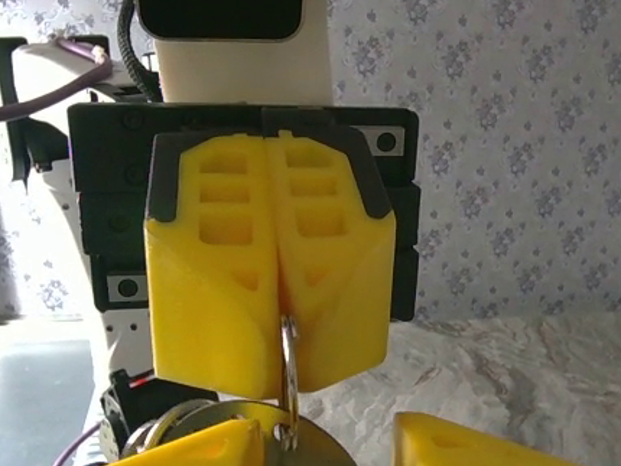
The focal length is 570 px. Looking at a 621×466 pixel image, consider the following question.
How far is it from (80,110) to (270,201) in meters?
0.07

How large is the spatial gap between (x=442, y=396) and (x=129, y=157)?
0.59 metres

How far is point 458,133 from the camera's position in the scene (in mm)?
750

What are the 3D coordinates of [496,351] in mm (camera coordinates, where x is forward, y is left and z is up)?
(745, -247, -158)

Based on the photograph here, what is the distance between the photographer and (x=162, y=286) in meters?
0.10

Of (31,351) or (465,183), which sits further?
(465,183)

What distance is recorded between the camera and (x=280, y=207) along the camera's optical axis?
11.5 cm

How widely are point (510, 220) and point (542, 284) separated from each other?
13.7 centimetres

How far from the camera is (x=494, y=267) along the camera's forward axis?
851mm

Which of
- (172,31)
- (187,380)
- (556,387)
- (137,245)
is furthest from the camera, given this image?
(556,387)

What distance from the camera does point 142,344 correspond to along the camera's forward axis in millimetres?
450

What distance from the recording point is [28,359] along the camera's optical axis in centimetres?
68.4

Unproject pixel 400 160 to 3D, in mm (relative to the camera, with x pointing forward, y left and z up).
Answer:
(177, -28, 23)

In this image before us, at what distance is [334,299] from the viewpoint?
0.322 ft

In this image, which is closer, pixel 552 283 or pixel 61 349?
pixel 61 349

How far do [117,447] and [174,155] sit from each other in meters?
0.36

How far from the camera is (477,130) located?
752 mm

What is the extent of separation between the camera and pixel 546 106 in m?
0.75

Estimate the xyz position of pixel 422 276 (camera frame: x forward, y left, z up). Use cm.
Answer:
(83.7, -16.7, -6.4)

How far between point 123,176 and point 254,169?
49 millimetres

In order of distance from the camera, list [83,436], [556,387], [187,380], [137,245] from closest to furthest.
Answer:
[187,380]
[137,245]
[83,436]
[556,387]

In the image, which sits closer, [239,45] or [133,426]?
[239,45]

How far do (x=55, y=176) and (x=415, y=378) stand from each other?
46.1 centimetres
